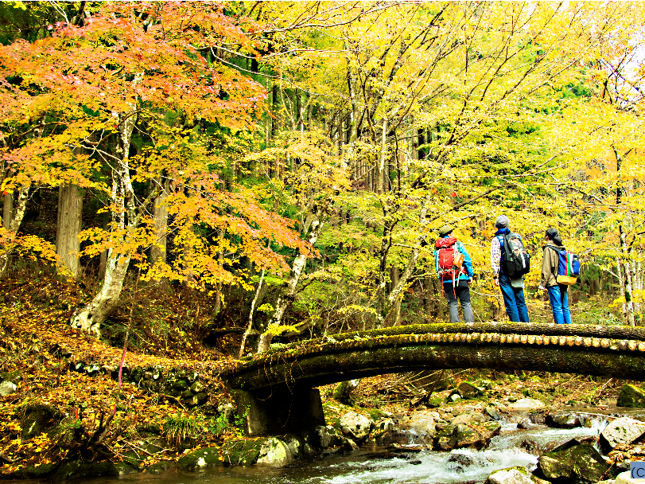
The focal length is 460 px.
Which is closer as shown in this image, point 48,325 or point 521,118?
point 48,325

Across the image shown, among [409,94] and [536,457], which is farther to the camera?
[409,94]

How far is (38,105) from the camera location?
6.10 metres

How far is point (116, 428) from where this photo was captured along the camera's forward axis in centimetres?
715

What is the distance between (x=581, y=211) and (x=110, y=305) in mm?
11841

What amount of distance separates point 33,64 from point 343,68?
8.87m

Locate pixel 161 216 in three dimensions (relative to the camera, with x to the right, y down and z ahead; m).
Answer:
(-4.47, -0.70, 13.05)

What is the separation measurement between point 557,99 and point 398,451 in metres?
12.0

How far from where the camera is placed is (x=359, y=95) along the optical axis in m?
13.5

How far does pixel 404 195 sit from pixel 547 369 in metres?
7.03

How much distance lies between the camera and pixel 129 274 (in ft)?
46.1

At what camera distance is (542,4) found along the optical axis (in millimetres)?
12642

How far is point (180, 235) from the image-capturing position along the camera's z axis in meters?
8.65

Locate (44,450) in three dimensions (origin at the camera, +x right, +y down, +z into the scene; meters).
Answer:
(-3.86, 2.90, 6.57)

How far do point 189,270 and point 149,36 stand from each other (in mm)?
3830

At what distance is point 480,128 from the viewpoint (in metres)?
12.7

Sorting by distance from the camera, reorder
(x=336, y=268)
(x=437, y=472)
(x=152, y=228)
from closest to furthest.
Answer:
(x=437, y=472)
(x=152, y=228)
(x=336, y=268)

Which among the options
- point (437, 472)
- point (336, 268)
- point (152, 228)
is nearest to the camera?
point (437, 472)

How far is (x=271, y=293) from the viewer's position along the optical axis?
15.5 m

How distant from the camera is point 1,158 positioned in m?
5.76

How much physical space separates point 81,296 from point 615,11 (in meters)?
16.4

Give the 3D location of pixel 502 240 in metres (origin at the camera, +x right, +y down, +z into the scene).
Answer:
(2.60, -0.03, 6.54)

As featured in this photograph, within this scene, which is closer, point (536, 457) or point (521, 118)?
point (536, 457)
